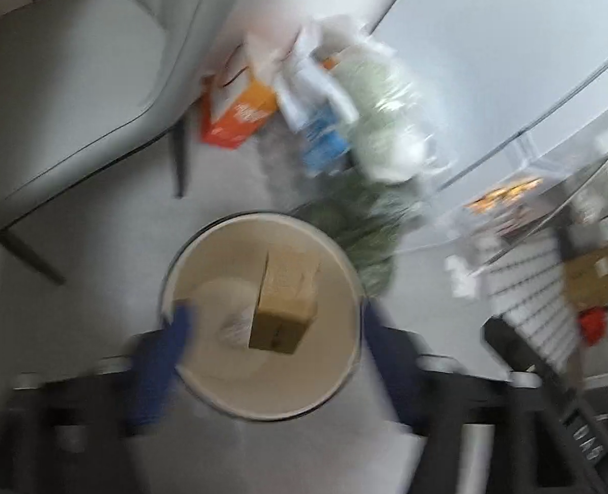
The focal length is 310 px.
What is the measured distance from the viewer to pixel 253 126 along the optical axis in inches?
30.29

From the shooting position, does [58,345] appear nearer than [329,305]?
No

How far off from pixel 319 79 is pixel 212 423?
80.1cm

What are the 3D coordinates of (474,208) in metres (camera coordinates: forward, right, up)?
(0.635, 0.392, 0.081)

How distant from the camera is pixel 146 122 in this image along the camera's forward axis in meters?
0.33

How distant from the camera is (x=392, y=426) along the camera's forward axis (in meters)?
0.86

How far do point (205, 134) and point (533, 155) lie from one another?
0.79 m

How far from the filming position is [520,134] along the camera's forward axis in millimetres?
444

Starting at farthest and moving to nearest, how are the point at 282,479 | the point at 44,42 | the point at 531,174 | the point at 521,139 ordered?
the point at 282,479, the point at 531,174, the point at 521,139, the point at 44,42

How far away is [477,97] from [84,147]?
66.8 cm

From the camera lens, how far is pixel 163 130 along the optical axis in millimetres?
378

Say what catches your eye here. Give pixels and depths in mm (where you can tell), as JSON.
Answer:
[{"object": "round cream trash bin", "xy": [193, 255], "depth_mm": 332}, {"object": "small cardboard box", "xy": [287, 301]}]

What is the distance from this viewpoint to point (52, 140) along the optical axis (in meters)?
0.26

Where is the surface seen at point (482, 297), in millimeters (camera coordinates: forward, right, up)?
(1202, 787, -229)

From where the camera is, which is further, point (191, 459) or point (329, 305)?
point (191, 459)

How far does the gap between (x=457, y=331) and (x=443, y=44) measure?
0.97 meters

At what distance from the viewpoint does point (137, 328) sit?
2.089ft

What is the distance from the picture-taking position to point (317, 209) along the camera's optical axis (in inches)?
28.31
